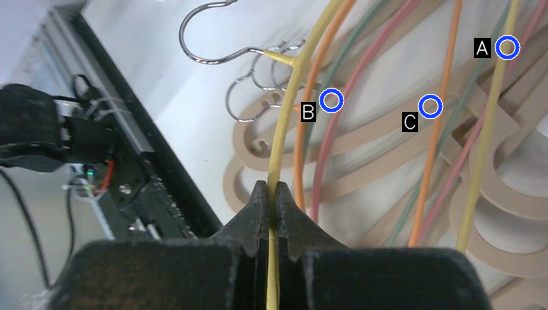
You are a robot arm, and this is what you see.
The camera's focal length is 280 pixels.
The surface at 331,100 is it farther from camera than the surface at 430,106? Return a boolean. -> true
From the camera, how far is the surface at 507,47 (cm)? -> ~22 cm
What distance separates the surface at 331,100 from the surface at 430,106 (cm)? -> ~9 cm
